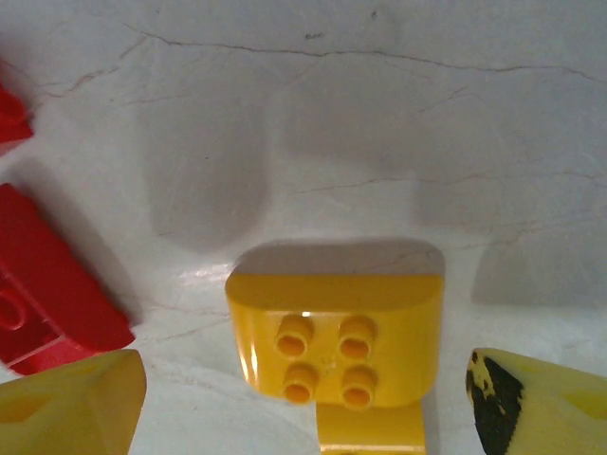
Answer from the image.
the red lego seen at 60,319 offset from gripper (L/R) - Left: 7.2 centimeters
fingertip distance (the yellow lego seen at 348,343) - 1.3 centimeters
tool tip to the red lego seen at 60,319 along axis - 1.8 centimeters
